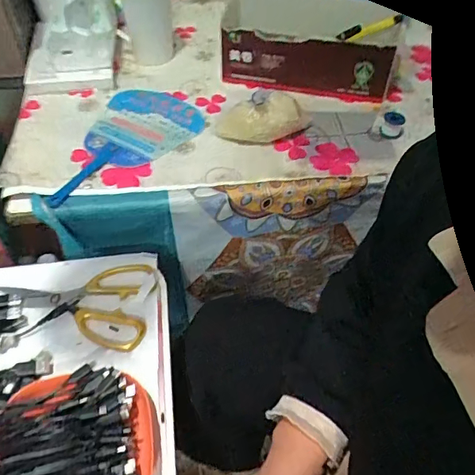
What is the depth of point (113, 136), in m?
0.679
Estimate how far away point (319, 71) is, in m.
0.706
